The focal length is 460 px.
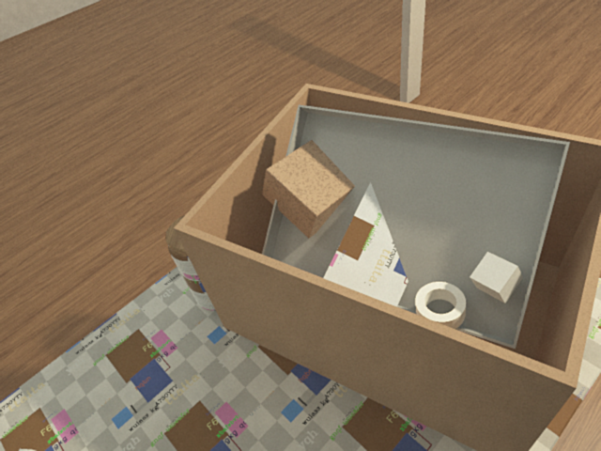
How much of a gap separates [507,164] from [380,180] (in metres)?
0.137

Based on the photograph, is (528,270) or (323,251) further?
(323,251)

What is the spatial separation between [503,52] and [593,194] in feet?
6.117

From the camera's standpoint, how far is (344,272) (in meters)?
0.527

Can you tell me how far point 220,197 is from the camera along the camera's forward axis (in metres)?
0.554

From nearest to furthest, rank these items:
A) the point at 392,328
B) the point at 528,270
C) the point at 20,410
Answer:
the point at 392,328
the point at 528,270
the point at 20,410

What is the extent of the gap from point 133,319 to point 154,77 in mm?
2018

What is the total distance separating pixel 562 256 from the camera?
2.111 feet

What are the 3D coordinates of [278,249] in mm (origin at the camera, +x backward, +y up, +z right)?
(-597, -31, -28)

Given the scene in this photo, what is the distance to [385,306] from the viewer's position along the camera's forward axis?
411 millimetres

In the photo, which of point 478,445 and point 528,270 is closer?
point 528,270

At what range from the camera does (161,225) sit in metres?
1.690

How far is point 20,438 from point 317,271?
446 mm

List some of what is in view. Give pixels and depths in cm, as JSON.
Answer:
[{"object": "tray", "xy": [434, 206], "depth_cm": 51.9}, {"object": "block", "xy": [497, 277], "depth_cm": 45.1}]

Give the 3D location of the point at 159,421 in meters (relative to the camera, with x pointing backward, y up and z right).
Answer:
(-0.595, -0.251, -0.181)

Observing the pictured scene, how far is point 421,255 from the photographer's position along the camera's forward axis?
0.521m

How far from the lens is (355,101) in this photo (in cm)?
63.5

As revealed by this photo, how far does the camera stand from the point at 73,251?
5.460 ft
